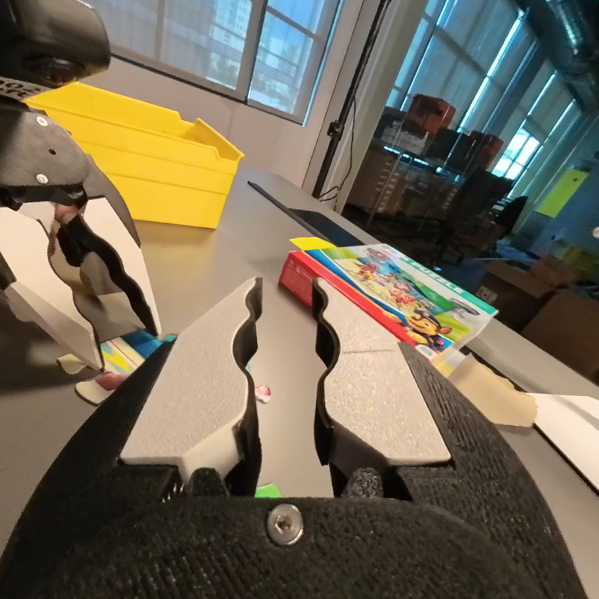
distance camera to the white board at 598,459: 0.28 m
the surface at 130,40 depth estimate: 2.23 m
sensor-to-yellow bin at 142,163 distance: 0.33 m
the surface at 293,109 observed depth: 3.24 m
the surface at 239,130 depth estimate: 2.96 m
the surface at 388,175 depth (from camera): 3.66 m
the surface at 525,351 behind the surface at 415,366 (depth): 0.35 m
